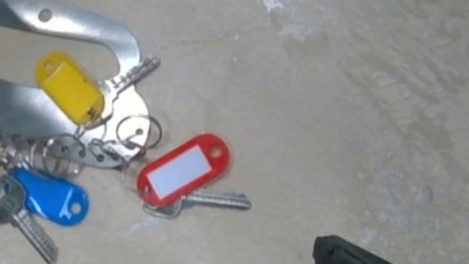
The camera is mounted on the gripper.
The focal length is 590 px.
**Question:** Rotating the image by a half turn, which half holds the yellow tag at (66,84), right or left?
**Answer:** Right.

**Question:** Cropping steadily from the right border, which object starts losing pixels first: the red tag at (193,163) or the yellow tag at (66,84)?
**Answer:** The red tag.

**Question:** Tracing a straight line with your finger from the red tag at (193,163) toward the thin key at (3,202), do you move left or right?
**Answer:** Left.

